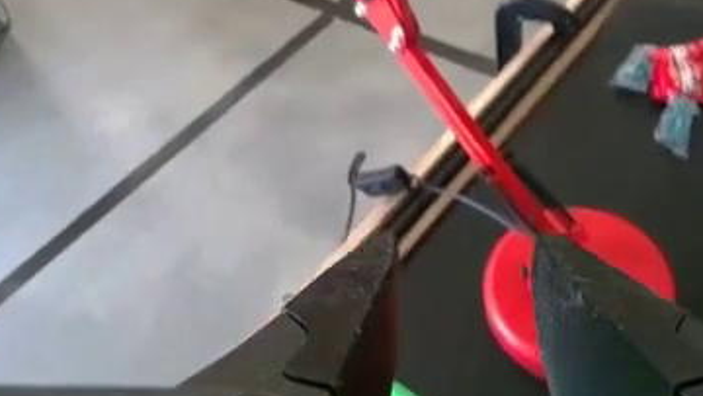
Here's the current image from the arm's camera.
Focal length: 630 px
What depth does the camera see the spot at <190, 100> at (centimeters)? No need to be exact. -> 222 centimeters
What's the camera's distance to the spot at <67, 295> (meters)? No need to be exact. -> 1.80 meters
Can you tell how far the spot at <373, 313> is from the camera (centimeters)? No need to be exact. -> 8 centimeters
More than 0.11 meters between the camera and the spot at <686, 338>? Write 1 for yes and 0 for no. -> 0
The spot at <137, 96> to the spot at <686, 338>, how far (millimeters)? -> 2405 millimeters
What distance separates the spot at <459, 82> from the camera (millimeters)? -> 1948 millimeters
